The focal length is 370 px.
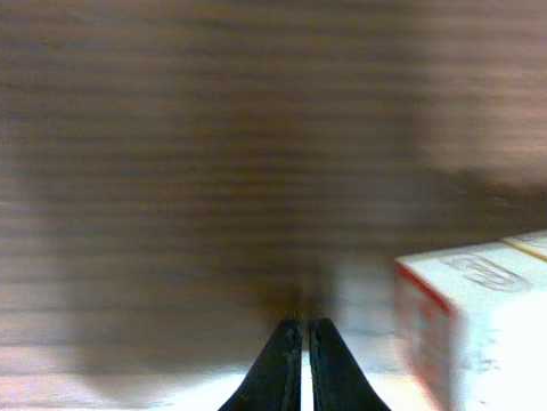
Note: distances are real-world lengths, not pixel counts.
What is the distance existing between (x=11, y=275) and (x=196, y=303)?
41 mm

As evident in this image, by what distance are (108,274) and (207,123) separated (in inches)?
1.66

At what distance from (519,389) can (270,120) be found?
0.083 meters

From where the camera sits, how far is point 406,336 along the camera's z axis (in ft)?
0.300

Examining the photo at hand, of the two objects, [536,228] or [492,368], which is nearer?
[492,368]

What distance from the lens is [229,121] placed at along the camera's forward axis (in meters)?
0.085

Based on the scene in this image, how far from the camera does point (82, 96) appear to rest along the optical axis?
0.082 m

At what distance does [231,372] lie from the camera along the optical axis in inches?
3.83

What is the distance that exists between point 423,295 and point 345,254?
0.021m

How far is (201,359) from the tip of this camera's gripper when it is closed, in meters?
0.027

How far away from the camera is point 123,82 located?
82mm

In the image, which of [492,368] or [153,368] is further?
[153,368]

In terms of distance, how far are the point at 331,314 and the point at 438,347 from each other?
0.093ft

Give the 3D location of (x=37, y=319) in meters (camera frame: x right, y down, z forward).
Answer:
(-0.055, 0.027, 0.091)

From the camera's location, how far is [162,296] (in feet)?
0.302

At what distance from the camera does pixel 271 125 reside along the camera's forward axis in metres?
0.086

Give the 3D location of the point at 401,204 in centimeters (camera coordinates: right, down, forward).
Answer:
(3.3, 0.0, 9.2)

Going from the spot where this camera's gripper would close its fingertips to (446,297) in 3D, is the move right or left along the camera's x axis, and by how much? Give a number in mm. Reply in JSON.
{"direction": "right", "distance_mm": 29}

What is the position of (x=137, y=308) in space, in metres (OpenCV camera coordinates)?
(-0.033, 0.025, 0.092)

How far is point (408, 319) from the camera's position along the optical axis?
3.51 inches

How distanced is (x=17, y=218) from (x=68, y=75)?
3.3 cm

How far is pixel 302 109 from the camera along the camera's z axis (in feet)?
0.281

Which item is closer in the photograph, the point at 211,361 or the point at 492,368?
the point at 492,368

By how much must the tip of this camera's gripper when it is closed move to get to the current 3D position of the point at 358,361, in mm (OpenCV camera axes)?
(16, 9, 5)
